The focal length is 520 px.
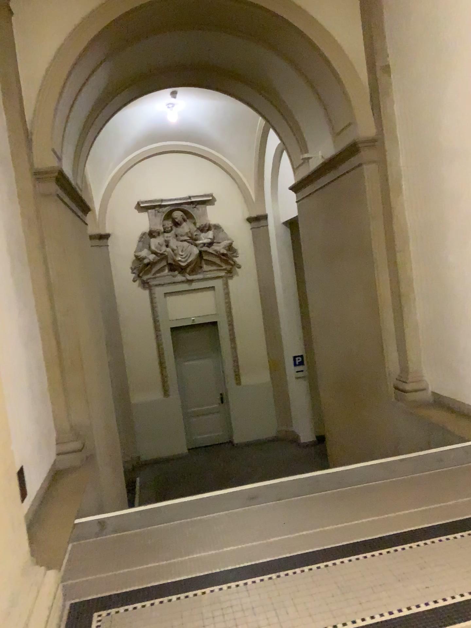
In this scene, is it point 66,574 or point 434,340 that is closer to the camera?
point 66,574

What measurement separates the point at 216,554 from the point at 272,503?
640 mm

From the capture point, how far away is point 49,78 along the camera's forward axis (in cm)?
459

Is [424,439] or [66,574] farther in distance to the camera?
[424,439]

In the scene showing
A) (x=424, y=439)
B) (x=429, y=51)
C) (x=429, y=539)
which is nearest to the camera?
(x=429, y=539)

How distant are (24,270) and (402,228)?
131 inches

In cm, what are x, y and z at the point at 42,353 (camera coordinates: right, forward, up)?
(-159, 431, -38)

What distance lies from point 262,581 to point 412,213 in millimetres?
3421

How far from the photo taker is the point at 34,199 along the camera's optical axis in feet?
14.5

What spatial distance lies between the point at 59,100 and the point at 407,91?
309 cm

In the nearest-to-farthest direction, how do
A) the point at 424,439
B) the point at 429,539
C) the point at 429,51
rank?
the point at 429,539
the point at 429,51
the point at 424,439

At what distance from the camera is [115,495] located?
4.72 meters

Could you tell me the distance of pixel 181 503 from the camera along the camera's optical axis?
3375 millimetres

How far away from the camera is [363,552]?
2572 mm

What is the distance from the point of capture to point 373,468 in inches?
139

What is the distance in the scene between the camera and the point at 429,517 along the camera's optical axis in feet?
9.17

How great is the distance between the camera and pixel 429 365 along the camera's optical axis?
4980 millimetres

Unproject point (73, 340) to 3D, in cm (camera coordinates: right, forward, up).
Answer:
(-147, 477, -31)

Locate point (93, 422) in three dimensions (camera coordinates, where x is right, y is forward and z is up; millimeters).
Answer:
(-1312, 4844, -1067)

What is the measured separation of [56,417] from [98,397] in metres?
0.54

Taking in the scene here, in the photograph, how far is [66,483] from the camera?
4.11 metres

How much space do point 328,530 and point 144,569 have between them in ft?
3.24

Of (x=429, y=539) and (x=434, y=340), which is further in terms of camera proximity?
(x=434, y=340)
